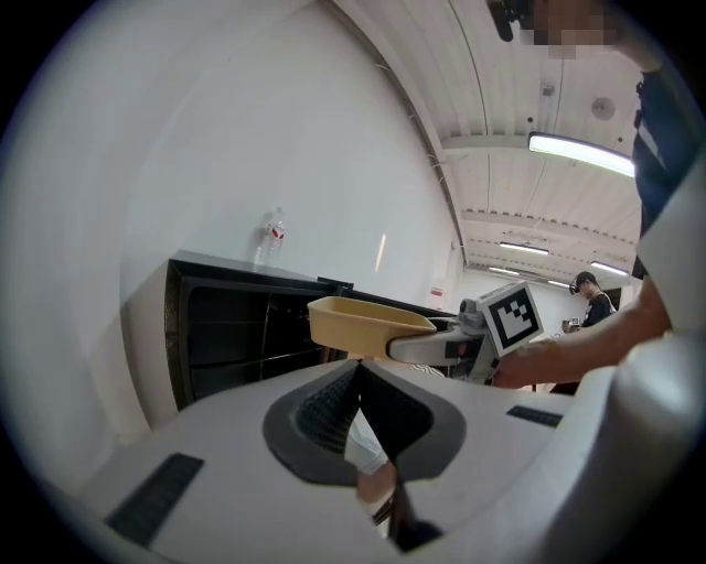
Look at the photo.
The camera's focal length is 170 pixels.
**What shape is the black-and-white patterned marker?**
Square

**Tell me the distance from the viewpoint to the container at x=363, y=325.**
0.183 meters

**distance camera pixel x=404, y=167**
1.275 meters

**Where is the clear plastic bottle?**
It is standing on top of the black cabinet-like unit, next to the white wall.

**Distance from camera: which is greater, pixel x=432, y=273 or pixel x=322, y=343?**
pixel x=432, y=273

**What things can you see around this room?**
There is a clear plastic bottle, a tan tub, a black cabinet-like unit, a black-and-white marker, ceiling lights and people.

